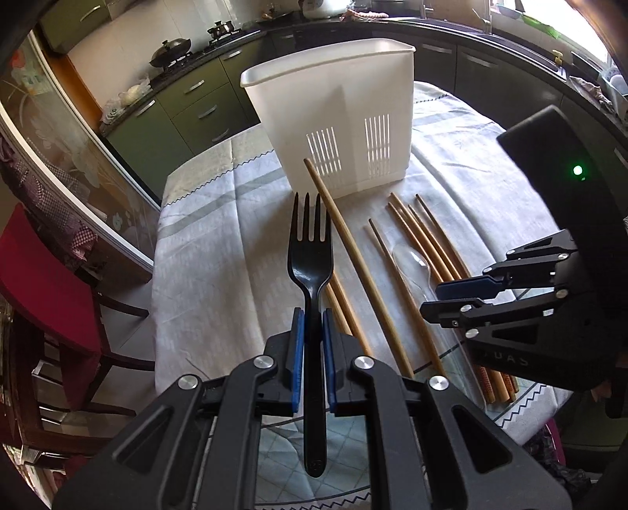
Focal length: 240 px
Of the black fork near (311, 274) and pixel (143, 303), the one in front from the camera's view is the black fork near (311, 274).
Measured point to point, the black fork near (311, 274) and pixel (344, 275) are 99 mm apart.
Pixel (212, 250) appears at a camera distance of 280 mm.
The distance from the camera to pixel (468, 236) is 212 mm.
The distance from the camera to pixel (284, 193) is 296 mm.
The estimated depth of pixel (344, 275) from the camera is 226 mm.
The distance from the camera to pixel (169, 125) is 1197 mm.
